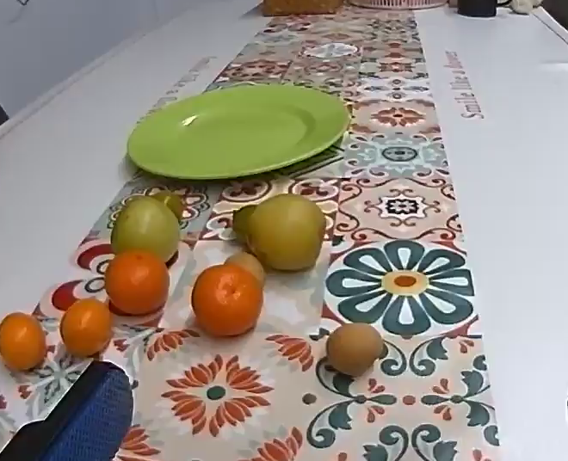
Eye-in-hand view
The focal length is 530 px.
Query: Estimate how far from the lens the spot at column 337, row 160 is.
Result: Somewhere near 467 mm.
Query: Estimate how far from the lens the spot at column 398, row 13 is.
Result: Somewhere near 1003 mm.
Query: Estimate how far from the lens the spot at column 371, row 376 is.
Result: Somewhere near 264 mm.
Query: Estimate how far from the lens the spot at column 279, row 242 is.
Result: Somewhere near 320 mm.
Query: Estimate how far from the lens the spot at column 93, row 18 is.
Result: Somewhere near 1635 mm.
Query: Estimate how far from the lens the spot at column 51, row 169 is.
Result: Somewhere near 521 mm.
